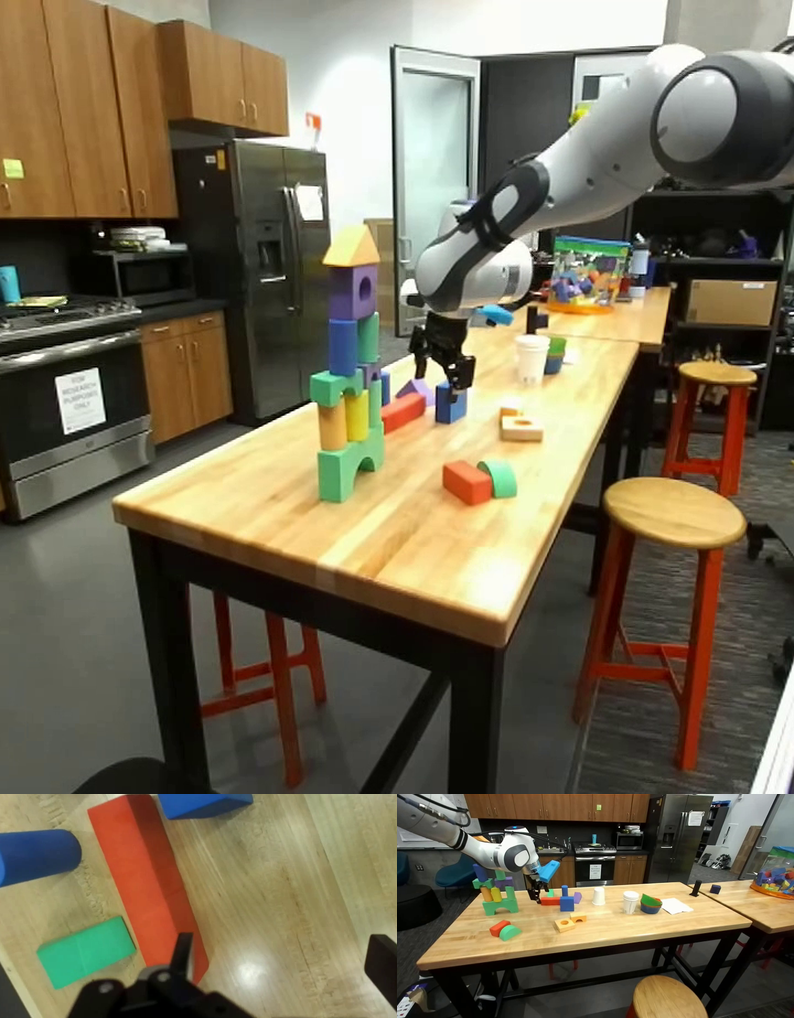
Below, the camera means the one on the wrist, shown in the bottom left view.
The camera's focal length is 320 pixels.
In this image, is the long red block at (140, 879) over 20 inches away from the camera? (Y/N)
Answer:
N
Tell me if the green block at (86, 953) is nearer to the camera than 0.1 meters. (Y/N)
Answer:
N
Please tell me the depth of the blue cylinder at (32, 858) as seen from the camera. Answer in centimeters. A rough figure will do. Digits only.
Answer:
25
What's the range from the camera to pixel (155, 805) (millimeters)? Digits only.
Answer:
259
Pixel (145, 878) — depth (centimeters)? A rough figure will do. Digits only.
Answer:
24
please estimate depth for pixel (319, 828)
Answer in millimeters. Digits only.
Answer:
223
